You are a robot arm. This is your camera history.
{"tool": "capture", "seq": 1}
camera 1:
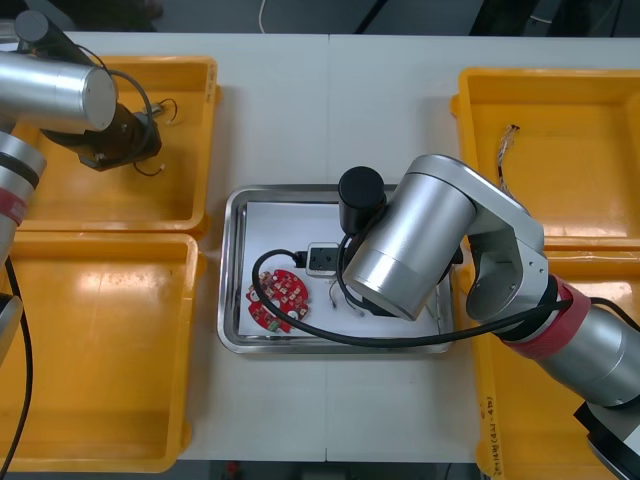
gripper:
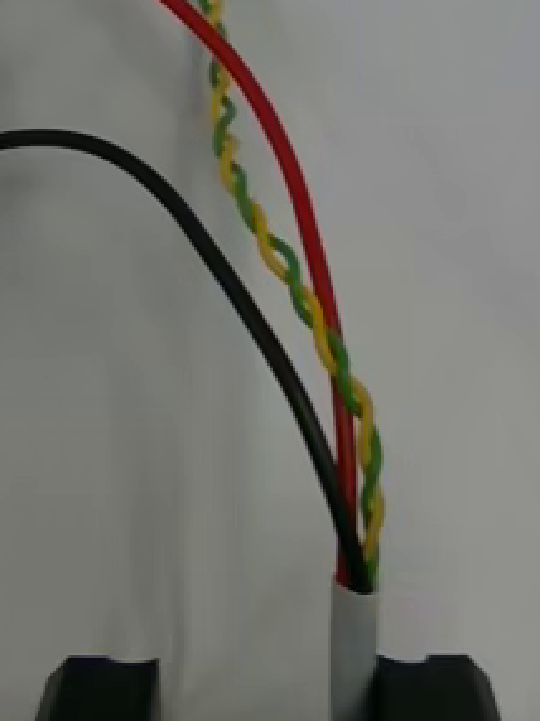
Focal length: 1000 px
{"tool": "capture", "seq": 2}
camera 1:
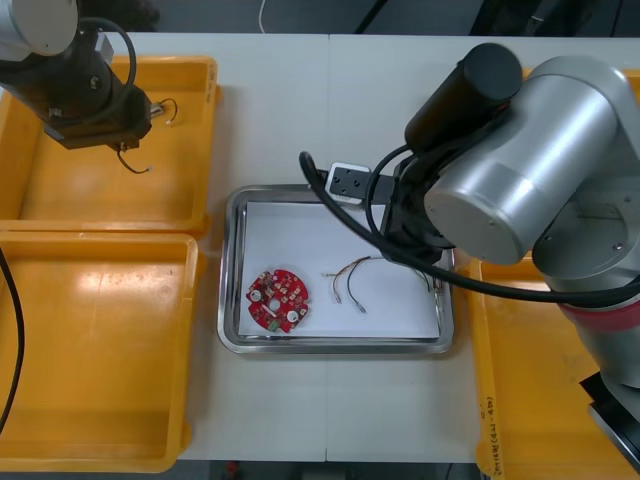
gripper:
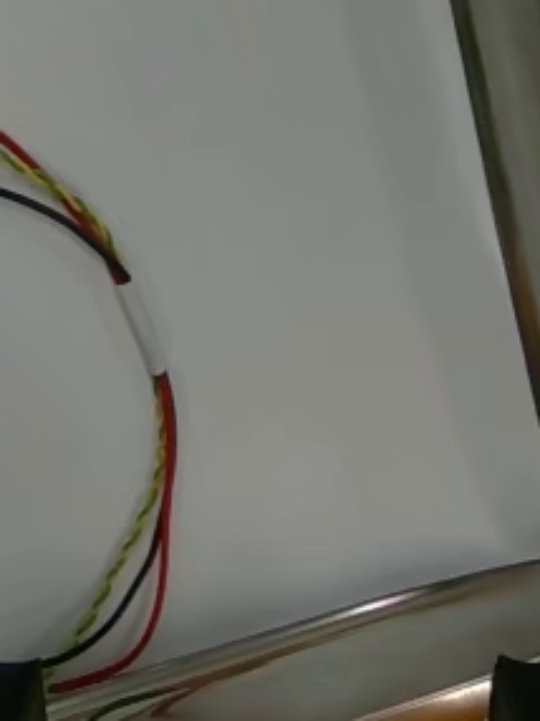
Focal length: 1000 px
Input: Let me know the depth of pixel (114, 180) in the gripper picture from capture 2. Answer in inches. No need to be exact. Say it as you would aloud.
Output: Nine inches
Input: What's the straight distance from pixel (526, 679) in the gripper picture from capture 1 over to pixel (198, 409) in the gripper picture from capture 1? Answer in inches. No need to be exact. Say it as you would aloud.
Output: Three inches
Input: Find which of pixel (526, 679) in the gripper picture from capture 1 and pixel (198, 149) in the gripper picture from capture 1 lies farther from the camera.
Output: Pixel (526, 679) in the gripper picture from capture 1
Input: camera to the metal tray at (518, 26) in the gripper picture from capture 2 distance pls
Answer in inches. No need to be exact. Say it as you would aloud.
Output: Eight inches
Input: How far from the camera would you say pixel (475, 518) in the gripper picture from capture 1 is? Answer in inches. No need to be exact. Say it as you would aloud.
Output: Six inches
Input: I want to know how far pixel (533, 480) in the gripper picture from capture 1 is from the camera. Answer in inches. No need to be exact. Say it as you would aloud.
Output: Six inches
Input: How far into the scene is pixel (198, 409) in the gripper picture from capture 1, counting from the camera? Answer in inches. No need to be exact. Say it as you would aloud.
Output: Six inches
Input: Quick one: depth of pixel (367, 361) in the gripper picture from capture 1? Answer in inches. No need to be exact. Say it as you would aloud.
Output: Six inches
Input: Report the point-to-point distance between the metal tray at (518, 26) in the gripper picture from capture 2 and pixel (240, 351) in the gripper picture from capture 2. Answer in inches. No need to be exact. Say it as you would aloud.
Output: Four inches
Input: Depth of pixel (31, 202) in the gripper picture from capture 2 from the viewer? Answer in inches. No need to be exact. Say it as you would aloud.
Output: Nine inches
